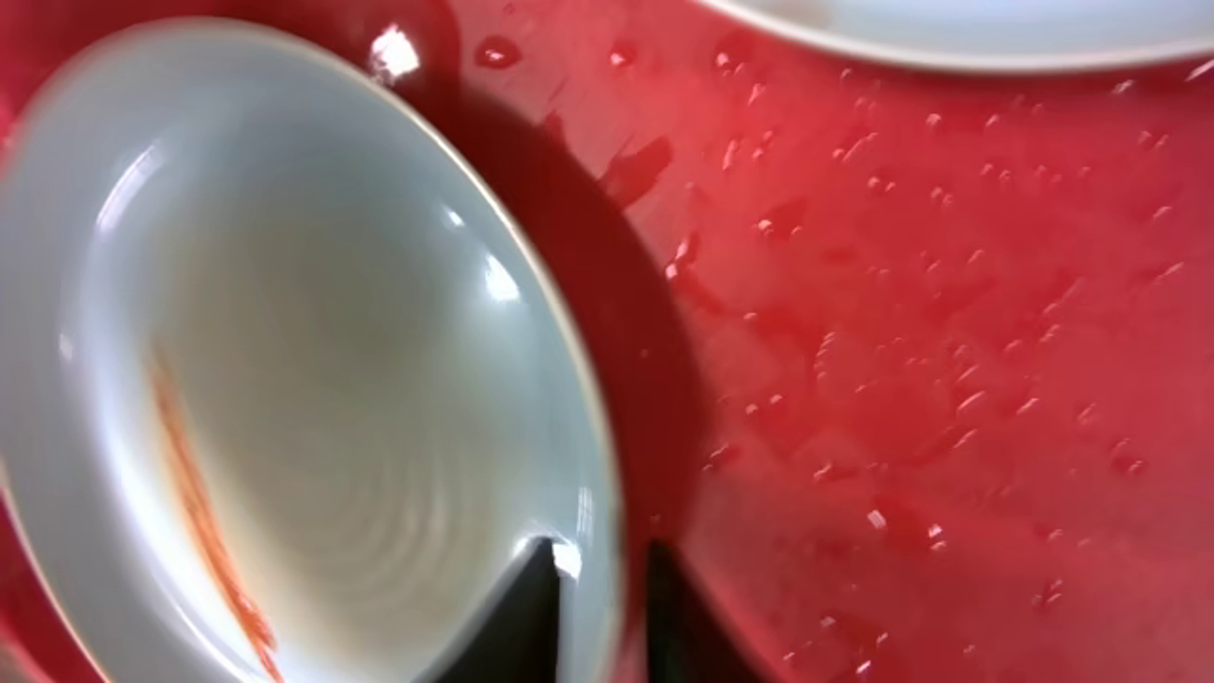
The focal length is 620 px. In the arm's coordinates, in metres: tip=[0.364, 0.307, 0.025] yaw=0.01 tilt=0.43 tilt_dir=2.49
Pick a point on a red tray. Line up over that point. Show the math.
Red tray: pixel (879, 257)
Spot straight below the gripper: (643, 504)
Gap right in the image ≈ 0.037 m
Gap up in the image ≈ 0.048 m
Image right, in the arm's axes = (cos(yaw), sin(yaw)) = (cos(0.01), sin(0.01)) = (1.000, 0.010)
Image up, in the arm's axes = (-sin(yaw), cos(yaw)) = (-0.010, 1.000)
Move = gap right · image right + gap up · image up = 0.037 · (1.000, 0.010) + 0.048 · (-0.010, 1.000) = (0.037, 0.048) m
Goal = tip + move = (0.364, 0.307) + (0.037, 0.048) = (0.401, 0.355) m
Length of the move = √(0.037² + 0.048²) = 0.061 m
Already lined up (within 0.02 m)? 0.061 ≥ 0.02, so no
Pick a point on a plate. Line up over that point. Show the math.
Plate: pixel (285, 313)
Spot straight below the gripper: (643, 504)
Gap right in the image ≈ -0.071 m
Gap up in the image ≈ 0.035 m
Image right, in the arm's axes = (cos(yaw), sin(yaw)) = (cos(0.01), sin(0.01)) = (1.000, 0.010)
Image up, in the arm's axes = (-sin(yaw), cos(yaw)) = (-0.010, 1.000)
Move = gap right · image right + gap up · image up = -0.071 · (1.000, 0.010) + 0.035 · (-0.010, 1.000) = (-0.071, 0.034) m
Goal = tip + move = (0.364, 0.307) + (-0.071, 0.034) = (0.293, 0.341) m
Length of the move = √((-0.071)² + 0.034²) = 0.079 m
Already lined up (within 0.02 m)? 0.079 ≥ 0.02, so no
